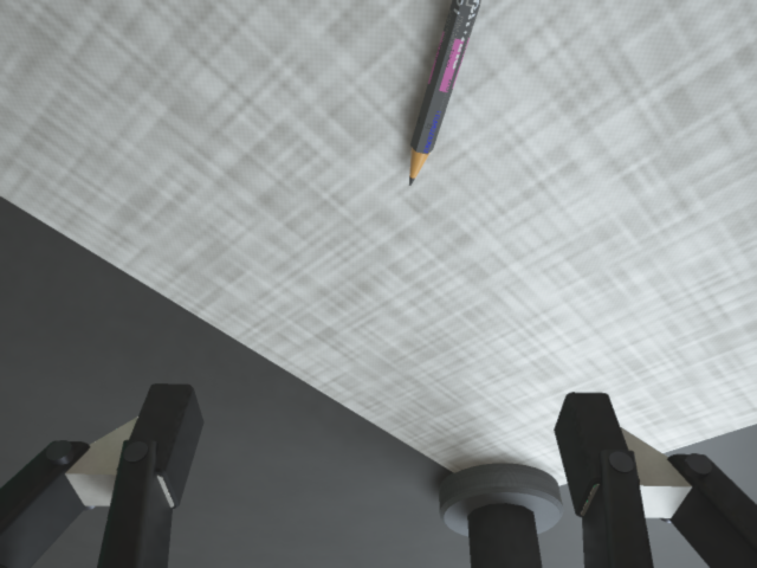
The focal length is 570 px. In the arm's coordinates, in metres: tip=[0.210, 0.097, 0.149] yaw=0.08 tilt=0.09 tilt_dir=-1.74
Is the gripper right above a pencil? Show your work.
Pencil: at (441, 81)
Going straight down, the gripper lands at: (391, 125)
Offset right in the image ≈ 0.017 m
Offset up in the image ≈ 0.023 m
Image right, in the arm's axes = (cos(yaw), sin(yaw)) = (cos(0.08), sin(0.08)) = (0.997, 0.080)
Image up, in the arm's axes = (-sin(yaw), cos(yaw)) = (-0.080, 0.997)
Move = offset right × image right + offset up × image up = 0.017 × (0.997, 0.080) + 0.023 × (-0.080, 0.997) = (0.015, 0.024) m
New position = tip + move = (0.210, 0.097) + (0.015, 0.024) = (0.225, 0.121) m
Length of the move = √(0.015² + 0.024²) = 0.028 m
Lined up (within 0.02 m)? 0.028 ≥ 0.02, so no
